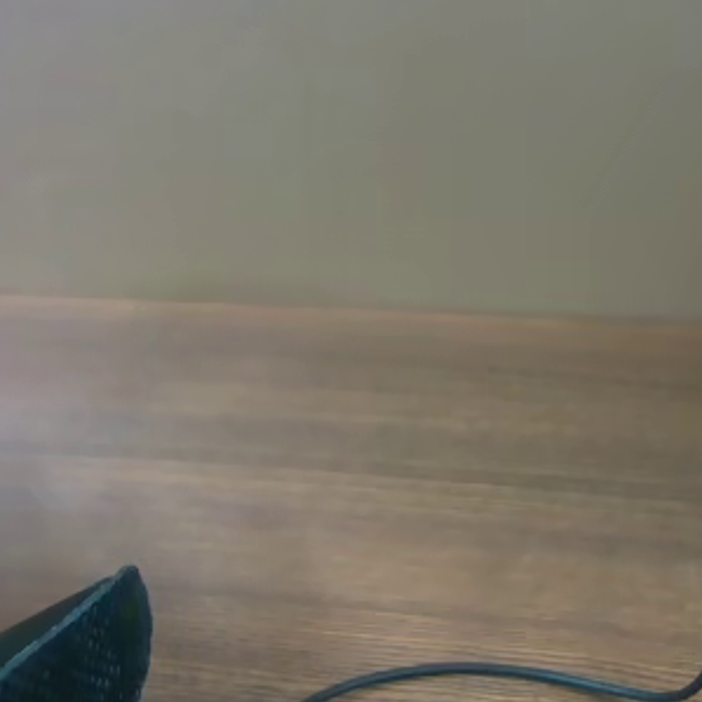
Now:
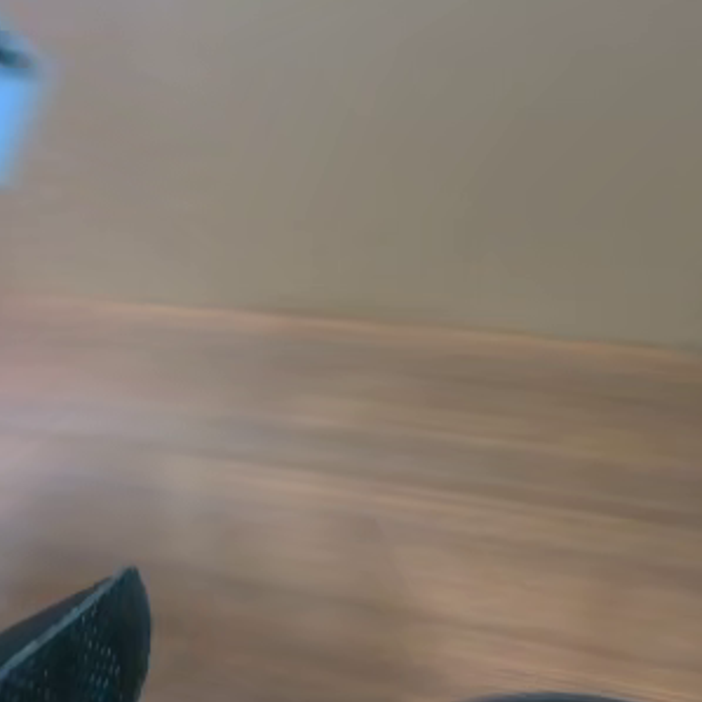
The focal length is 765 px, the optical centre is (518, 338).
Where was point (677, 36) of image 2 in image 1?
[545, 7]
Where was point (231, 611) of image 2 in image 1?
hidden
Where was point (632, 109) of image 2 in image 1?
[504, 80]
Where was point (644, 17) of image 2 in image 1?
out of view
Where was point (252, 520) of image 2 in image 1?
[125, 515]
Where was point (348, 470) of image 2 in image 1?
[228, 457]
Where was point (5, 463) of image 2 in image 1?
out of view
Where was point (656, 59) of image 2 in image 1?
[525, 31]
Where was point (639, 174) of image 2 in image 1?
[515, 146]
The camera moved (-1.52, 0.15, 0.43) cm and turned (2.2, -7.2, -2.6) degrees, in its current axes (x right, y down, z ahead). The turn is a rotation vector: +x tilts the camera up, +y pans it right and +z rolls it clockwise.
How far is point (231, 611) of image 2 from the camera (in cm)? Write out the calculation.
Same point in image 1: hidden, so can't triangulate
Depth by eye ≈ 36.1 cm
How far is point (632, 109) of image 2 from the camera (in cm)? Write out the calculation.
Same point in image 1: (504, 80)
Lens distortion: small
Without the rotation = (504, 80) rotated by (-2.2, 7.2, 2.6) degrees = (611, 113)
Shift in x = 611 − 632 = -21 px
Pixels from centre = 611 − 518 = 93 px
Depth = (focal length × move right − pixels from centre × move ahead) / shift = (765 × (-1.52) − 93 × 0.43) / (-21) = (-1162.8 − 39.99) / (-21) = -1202.79 / (-21) = 57.3 cm
